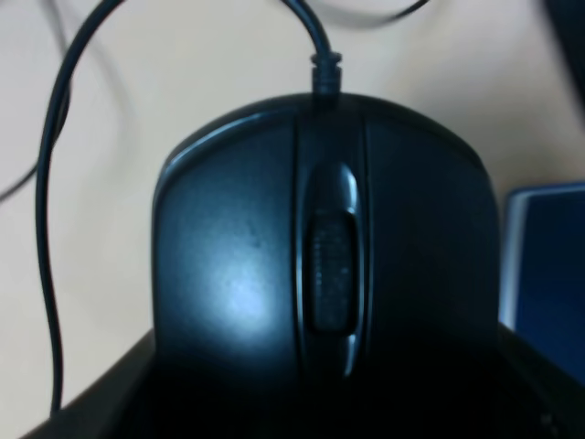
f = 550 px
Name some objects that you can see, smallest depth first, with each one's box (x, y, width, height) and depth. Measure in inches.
- black object: [309, 0, 121, 29]; 10.1 in
- black object: [544, 0, 41, 109]; 10.2 in
- dark blue notebook: [500, 184, 85, 201]; 11.0 in

